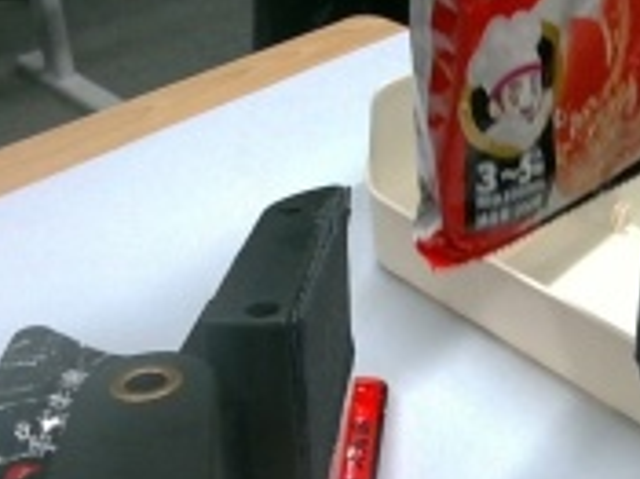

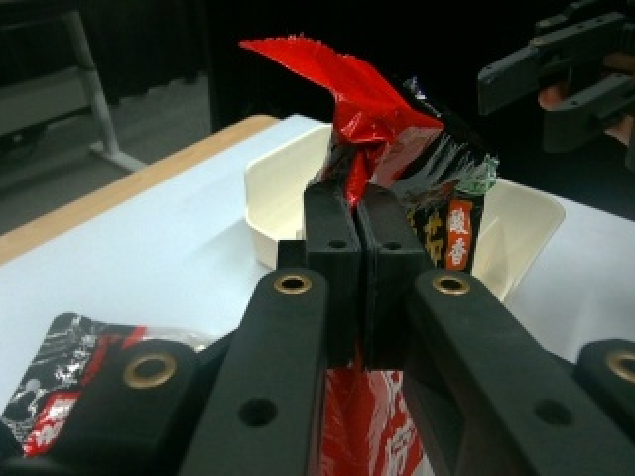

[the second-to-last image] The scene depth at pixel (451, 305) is 0.378 metres.
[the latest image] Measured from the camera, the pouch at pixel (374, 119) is 0.108 metres away.
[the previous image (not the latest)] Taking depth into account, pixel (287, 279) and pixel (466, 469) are 0.249 metres apart.
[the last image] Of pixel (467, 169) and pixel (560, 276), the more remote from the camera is pixel (560, 276).
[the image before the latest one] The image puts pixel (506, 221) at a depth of 0.247 metres.
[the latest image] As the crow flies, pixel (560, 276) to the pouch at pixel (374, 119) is 0.373 metres.
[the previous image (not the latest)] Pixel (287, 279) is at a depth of 0.087 metres.
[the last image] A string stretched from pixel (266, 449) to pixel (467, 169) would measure 0.123 metres.
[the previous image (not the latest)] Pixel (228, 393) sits 0.081 metres from the camera.
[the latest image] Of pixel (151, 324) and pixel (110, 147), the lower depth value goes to pixel (151, 324).
